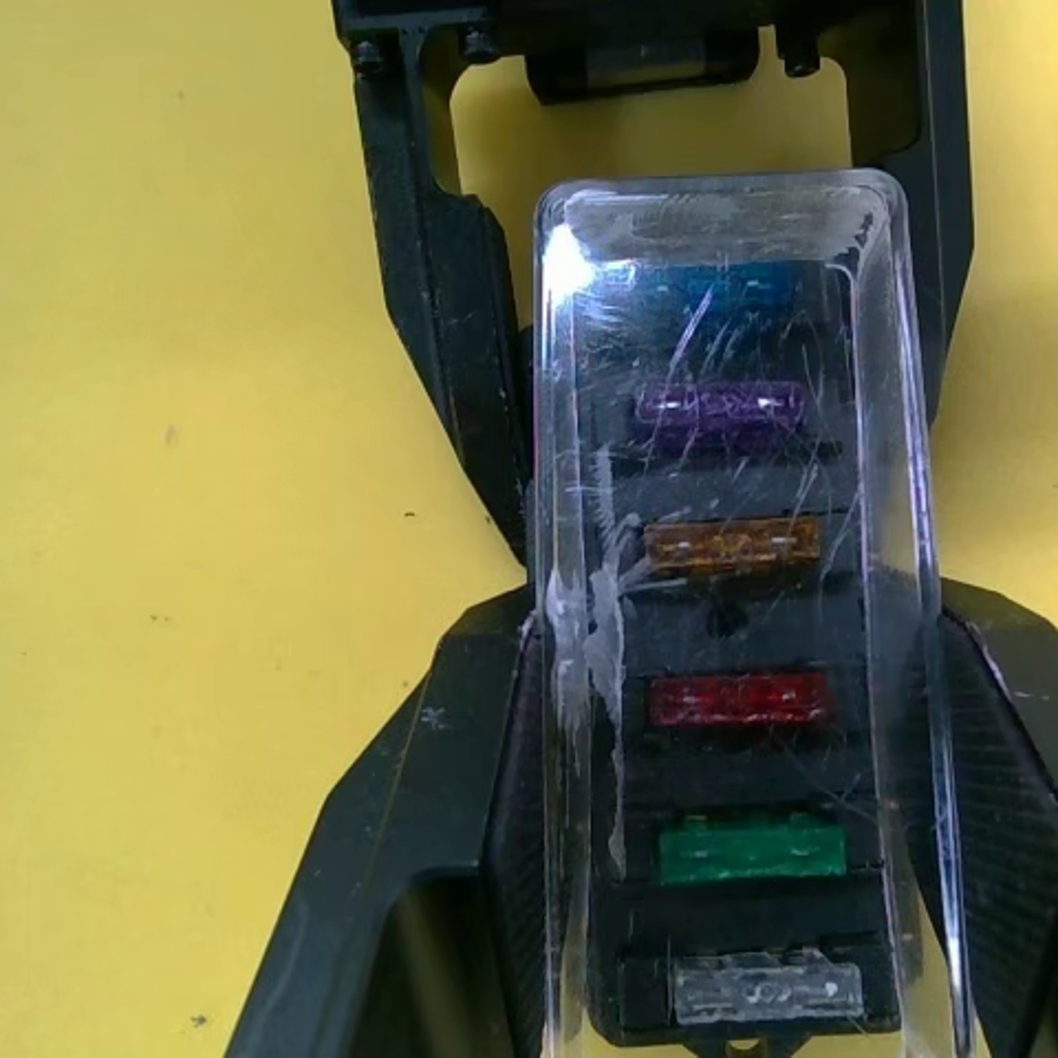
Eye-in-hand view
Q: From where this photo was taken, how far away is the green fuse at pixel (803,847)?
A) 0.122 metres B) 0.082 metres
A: B
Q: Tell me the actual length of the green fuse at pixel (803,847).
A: 0.018 metres
